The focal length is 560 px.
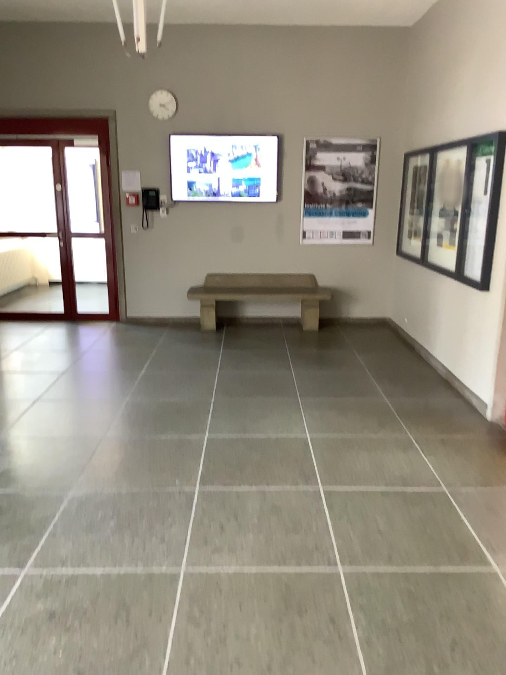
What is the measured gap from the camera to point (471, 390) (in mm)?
4387

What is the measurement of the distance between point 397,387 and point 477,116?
220cm

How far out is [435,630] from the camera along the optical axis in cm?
210

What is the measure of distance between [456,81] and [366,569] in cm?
397

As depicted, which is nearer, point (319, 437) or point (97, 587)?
point (97, 587)

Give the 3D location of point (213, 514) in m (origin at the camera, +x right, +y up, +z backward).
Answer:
(-0.20, -0.93, -2.84)

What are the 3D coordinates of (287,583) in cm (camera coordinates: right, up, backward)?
(15, -106, -235)

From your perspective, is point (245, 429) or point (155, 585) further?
point (245, 429)

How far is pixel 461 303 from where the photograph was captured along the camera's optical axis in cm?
466

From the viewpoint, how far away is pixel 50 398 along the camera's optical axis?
4.36m

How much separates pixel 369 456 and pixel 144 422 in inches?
61.3

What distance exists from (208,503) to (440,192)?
3500mm

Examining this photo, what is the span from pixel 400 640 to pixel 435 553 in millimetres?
577

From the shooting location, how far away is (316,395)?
4.45 m

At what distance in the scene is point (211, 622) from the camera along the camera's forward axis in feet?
7.00

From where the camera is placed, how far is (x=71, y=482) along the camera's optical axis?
313 cm

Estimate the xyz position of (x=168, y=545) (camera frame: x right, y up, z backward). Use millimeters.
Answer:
(-386, -999, -2588)

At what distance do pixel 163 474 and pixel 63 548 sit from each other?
2.50ft

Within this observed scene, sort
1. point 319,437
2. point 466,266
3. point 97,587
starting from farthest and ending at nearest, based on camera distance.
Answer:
point 466,266 → point 319,437 → point 97,587

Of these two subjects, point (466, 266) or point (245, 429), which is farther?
point (466, 266)

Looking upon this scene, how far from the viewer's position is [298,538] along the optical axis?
2.65 metres

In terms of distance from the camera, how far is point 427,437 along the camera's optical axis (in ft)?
12.2

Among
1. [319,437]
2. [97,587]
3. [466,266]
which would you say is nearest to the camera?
[97,587]
